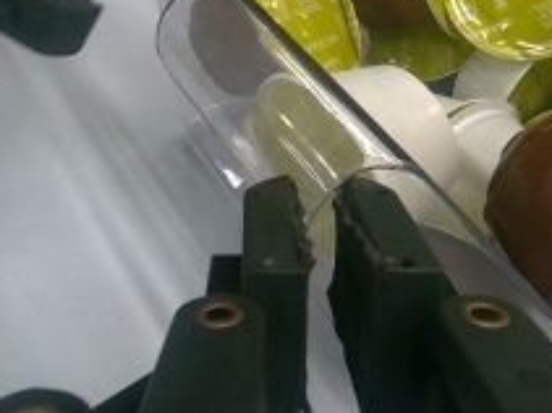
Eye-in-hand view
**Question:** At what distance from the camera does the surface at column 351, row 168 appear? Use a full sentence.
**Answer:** The depth of the surface at column 351, row 168 is 11.2 centimetres.

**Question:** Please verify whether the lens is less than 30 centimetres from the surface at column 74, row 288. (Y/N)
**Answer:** Y

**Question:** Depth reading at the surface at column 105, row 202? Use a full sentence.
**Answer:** From where the picture was taken, the surface at column 105, row 202 is about 21.3 centimetres away.

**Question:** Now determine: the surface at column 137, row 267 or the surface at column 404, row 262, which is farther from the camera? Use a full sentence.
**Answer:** Comparing how far the surface at column 137, row 267 and the surface at column 404, row 262 are from the camera, the farther is the surface at column 137, row 267.

